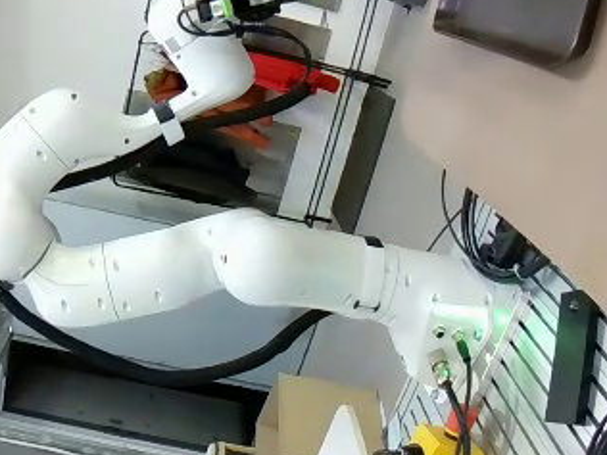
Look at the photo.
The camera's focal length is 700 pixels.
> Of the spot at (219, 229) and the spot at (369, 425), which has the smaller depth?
the spot at (219, 229)
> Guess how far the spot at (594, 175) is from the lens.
553 mm
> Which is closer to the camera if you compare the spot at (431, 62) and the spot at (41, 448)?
the spot at (431, 62)
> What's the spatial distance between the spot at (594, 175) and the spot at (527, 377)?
352 mm
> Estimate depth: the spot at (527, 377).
821 mm
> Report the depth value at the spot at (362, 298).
911 mm
